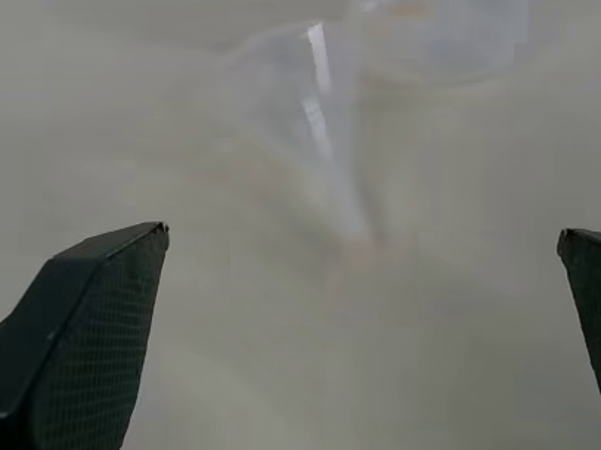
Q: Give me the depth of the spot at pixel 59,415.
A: 6.4 centimeters
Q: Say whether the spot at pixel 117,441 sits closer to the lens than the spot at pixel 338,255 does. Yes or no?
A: yes
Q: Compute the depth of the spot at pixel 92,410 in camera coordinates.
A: 7.1 centimeters
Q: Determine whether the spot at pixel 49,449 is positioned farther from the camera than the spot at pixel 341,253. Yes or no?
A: no
